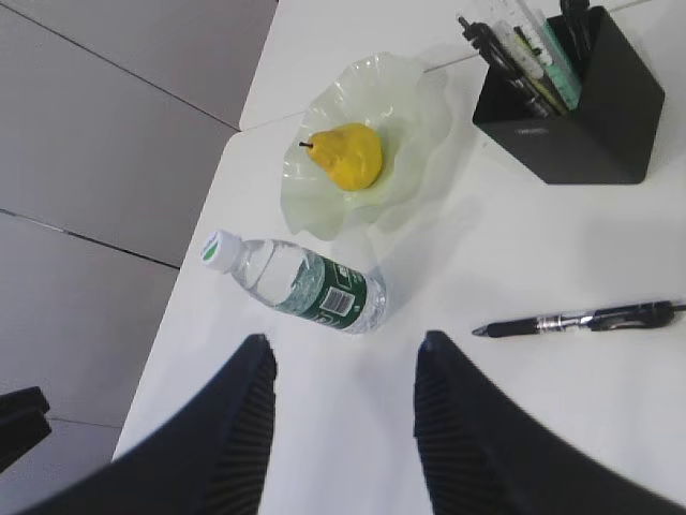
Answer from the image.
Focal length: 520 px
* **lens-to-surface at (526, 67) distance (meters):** 0.361
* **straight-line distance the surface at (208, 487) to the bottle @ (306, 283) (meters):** 0.375
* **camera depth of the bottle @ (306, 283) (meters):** 0.441
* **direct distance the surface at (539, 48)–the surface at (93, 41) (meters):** 1.200
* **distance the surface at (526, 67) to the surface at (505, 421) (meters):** 0.330
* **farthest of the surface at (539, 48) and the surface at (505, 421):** surface at (539, 48)
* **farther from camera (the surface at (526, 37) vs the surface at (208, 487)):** surface at (526, 37)
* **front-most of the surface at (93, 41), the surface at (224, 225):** surface at (224, 225)
